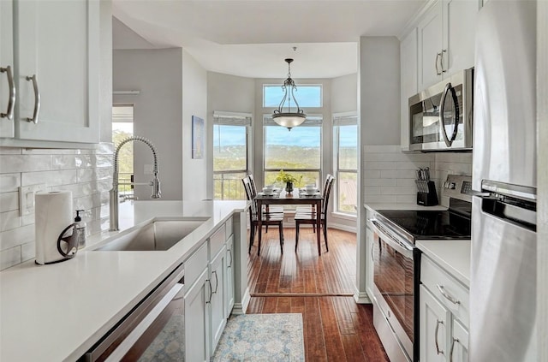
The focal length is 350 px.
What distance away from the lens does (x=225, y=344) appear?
8.14 feet

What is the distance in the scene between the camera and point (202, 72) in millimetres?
5438

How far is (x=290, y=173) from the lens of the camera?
21.8 ft

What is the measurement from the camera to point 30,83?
1.03 meters

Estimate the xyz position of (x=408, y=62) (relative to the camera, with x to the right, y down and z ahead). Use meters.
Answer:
(1.14, -1.00, 2.96)

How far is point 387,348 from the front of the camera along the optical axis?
2275 millimetres

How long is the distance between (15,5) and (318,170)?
5873 millimetres

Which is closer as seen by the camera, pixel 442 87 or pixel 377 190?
pixel 442 87

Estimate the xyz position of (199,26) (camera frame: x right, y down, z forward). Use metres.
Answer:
(-0.66, -1.35, 3.07)

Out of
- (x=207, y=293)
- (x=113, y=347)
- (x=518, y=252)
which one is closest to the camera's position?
(x=518, y=252)

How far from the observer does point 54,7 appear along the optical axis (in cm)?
115

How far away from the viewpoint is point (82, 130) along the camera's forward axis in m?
1.30

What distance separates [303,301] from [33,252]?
7.74 ft

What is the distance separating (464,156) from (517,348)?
2.11 metres

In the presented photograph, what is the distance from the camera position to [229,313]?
2.82 metres

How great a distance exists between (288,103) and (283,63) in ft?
4.04

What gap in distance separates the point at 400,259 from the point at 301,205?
430 cm

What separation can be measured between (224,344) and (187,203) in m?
1.24

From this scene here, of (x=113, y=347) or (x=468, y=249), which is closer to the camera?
(x=113, y=347)

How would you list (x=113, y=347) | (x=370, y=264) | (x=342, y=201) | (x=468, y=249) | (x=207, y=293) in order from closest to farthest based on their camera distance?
(x=113, y=347) < (x=468, y=249) < (x=207, y=293) < (x=370, y=264) < (x=342, y=201)

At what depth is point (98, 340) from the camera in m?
0.83

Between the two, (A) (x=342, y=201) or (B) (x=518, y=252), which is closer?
(B) (x=518, y=252)

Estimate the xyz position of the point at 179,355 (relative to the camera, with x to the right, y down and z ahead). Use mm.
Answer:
(-393, 726, 1459)
